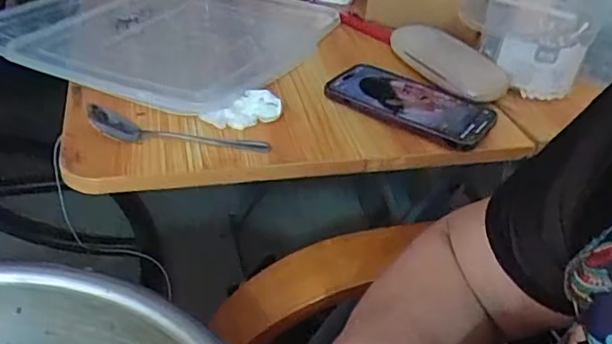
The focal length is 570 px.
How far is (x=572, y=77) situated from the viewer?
23.92 inches

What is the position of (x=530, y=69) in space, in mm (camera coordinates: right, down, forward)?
(232, -107, 591)

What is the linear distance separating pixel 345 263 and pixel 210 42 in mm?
417

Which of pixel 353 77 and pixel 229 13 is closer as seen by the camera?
pixel 353 77

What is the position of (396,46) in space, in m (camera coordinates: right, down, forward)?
(0.103, -0.143, 0.650)

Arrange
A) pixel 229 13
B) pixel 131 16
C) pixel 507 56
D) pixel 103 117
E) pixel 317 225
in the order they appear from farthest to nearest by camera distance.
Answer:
pixel 317 225
pixel 229 13
pixel 131 16
pixel 507 56
pixel 103 117

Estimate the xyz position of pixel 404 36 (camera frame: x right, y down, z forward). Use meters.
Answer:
(0.113, -0.155, 0.654)

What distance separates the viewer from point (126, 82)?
538 millimetres

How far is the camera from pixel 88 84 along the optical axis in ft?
1.77

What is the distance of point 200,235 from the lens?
4.559 feet

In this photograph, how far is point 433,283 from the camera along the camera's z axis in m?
0.35

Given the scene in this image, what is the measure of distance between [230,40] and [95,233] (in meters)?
0.75

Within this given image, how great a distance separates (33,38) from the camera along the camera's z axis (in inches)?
24.86

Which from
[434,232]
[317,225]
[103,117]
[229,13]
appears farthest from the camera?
[317,225]

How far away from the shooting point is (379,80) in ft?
1.97

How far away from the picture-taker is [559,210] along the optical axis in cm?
26.7

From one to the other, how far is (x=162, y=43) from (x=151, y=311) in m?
0.48

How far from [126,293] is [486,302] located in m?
0.25

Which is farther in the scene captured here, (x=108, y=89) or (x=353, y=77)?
(x=353, y=77)

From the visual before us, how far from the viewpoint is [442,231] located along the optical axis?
1.325 ft

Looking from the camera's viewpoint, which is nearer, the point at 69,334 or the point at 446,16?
the point at 69,334

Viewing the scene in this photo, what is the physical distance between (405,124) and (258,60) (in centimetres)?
36.9

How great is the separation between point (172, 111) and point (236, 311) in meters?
0.20
